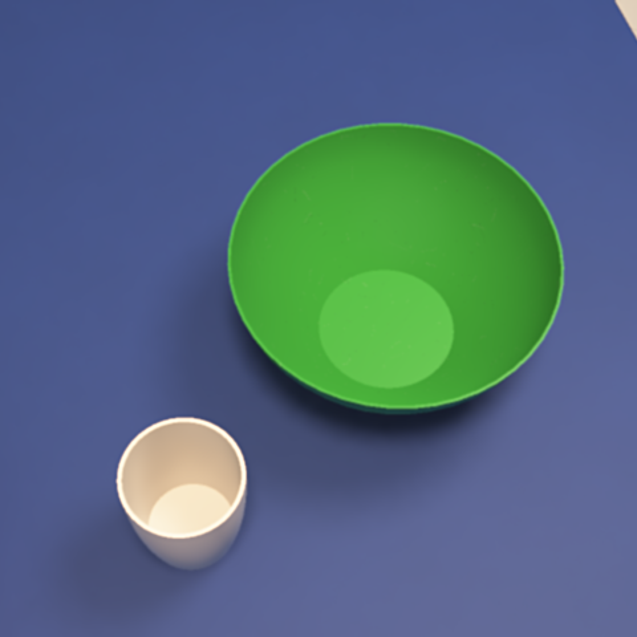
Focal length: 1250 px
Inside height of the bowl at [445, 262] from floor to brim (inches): 2.7 inches
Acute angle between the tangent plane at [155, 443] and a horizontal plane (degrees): 88°
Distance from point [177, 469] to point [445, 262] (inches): 6.9 inches
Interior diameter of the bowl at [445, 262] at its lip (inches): 6.0 inches
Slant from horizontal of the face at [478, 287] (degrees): 50°
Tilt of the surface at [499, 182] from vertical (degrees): 20°
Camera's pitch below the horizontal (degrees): 61°
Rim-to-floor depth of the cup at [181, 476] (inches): 2.3 inches
